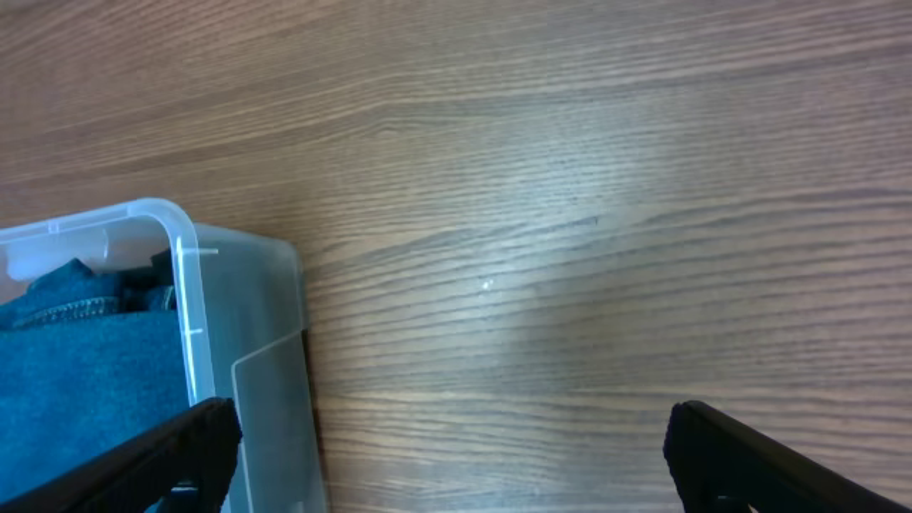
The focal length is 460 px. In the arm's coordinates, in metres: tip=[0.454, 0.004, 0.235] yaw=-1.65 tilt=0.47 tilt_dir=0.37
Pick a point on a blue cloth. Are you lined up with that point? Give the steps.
Blue cloth: pixel (93, 382)
Going straight down, the gripper lands at: (526, 299)
Offset right in the picture ≈ -0.233 m
Offset up in the picture ≈ -0.040 m
Picture right, in the arm's axes = (cos(yaw), sin(yaw)) = (cos(-1.65), sin(-1.65)) = (-0.079, -0.997)
Picture up, in the arm's axes = (-sin(yaw), cos(yaw)) = (0.997, -0.079)
Move = offset right × picture right + offset up × picture up = -0.233 × (-0.079, -0.997) + (-0.040) × (0.997, -0.079) = (-0.021, 0.235) m
Goal = tip + move = (0.454, 0.004) + (-0.021, 0.235) = (0.433, 0.239) m
Distance to move = √((-0.021)² + 0.235²) = 0.236 m
Lined up (within 0.02 m)? 0.236 ≥ 0.02, so no
